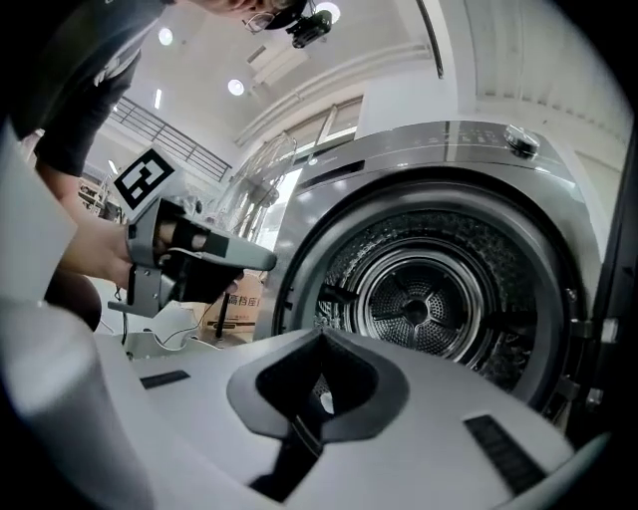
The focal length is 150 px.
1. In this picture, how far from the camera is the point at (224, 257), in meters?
0.127 m.
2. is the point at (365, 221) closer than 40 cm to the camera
Yes.
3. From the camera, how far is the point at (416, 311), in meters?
0.509 m.
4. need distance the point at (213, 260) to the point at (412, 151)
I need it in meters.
0.306 m.
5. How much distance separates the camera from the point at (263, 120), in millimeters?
3378 mm.
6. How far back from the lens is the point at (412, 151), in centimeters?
19.3 cm.
